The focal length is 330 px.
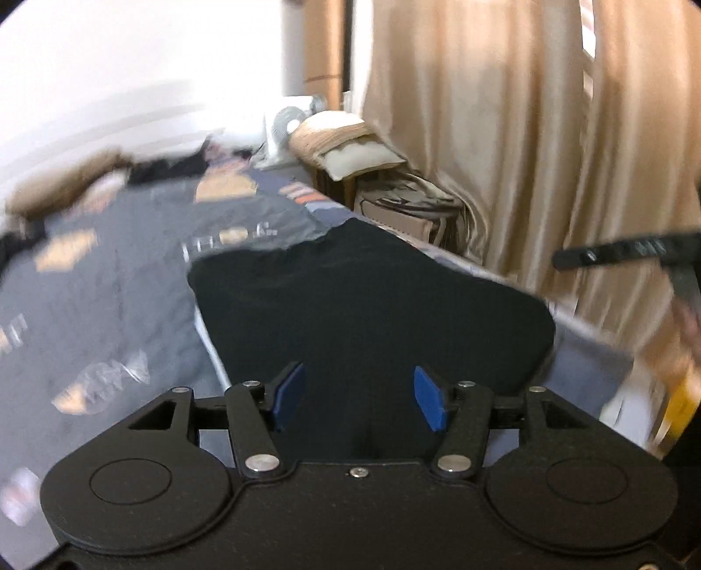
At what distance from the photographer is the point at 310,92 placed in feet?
5.396

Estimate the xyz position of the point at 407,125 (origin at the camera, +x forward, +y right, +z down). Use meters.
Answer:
(1.222, 0.193, -0.681)

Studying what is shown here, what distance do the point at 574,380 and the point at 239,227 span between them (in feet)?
1.955

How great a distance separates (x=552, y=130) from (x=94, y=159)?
5.950 ft

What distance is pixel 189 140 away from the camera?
145.7cm

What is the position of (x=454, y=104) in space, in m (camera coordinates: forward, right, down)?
(1.039, 0.345, -0.690)

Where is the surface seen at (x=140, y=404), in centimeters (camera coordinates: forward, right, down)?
(24.0, -20.3, 10.4)

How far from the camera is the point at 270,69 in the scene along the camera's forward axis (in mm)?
1570

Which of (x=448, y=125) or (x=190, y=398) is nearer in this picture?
(x=190, y=398)

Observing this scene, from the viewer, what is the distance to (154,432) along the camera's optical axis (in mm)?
64

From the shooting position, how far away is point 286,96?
171.0cm

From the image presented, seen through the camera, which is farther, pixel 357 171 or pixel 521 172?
pixel 357 171

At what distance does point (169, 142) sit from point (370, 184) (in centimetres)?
109.9

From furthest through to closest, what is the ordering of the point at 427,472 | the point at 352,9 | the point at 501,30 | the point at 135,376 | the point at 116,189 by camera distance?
the point at 352,9, the point at 116,189, the point at 501,30, the point at 135,376, the point at 427,472

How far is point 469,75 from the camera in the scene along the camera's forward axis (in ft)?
3.070

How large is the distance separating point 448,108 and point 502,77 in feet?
0.877

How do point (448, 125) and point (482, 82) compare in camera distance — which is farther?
point (448, 125)

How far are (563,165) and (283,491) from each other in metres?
0.993

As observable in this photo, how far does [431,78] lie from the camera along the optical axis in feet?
3.470

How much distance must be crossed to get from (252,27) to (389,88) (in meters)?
1.070

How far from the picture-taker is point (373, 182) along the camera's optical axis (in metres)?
1.400

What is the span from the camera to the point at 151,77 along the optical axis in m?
1.180

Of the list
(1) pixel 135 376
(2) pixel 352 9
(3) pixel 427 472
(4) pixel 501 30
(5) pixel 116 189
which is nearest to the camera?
(3) pixel 427 472
